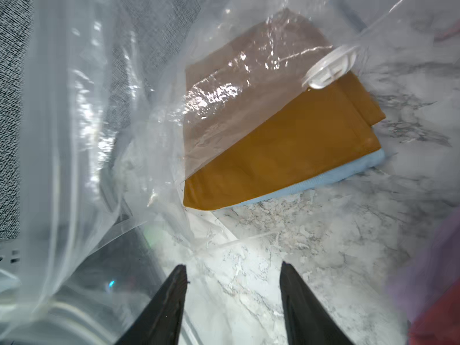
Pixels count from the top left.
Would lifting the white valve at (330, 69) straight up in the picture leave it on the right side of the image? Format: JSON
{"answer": "yes"}
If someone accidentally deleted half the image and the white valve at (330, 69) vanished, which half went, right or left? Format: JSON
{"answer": "right"}
